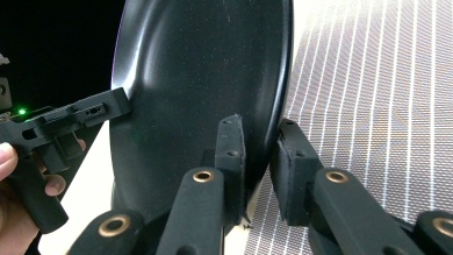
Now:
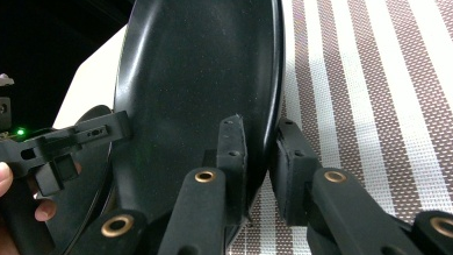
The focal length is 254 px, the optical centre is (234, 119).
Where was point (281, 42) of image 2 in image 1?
moved
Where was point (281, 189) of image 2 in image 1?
on the gripper
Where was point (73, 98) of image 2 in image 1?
hidden
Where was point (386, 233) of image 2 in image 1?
on the gripper
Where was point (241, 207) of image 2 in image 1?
on the gripper
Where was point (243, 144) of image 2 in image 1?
on the gripper
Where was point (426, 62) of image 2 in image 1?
out of view
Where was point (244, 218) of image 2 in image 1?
on the gripper
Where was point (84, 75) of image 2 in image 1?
hidden
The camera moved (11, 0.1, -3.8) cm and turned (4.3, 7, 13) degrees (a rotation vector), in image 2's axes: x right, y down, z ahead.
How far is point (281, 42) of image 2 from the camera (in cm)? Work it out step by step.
Match in image 1: it moved, so can't triangulate
Depth by eye ≈ 8.4 cm
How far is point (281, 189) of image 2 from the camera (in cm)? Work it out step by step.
Match in image 1: it moves with the camera, so can't triangulate
Depth by eye ≈ 8.0 cm
